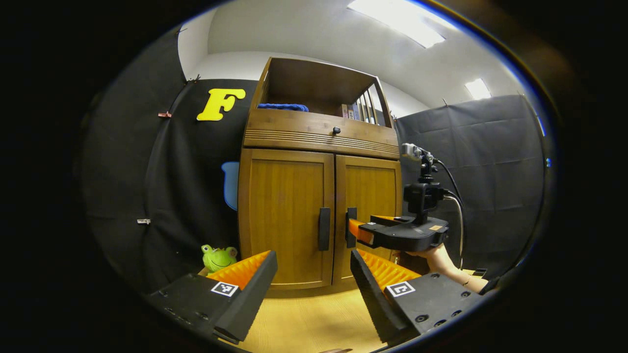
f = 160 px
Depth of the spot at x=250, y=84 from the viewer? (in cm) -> 65.5
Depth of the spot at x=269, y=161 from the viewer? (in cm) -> 30.7
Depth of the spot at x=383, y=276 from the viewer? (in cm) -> 8.6
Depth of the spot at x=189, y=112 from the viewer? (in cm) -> 57.5
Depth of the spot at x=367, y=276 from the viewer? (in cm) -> 9.1
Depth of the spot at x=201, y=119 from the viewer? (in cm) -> 58.8
